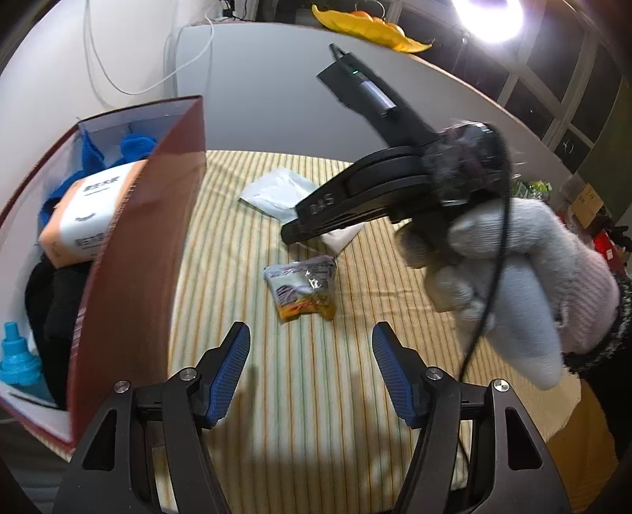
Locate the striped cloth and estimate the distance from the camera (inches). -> 316,395, 6 inches
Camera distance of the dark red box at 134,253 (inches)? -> 4 inches.
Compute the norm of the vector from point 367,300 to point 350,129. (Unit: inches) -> 20 inches.
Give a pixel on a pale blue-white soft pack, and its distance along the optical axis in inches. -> 276,192, 10 inches
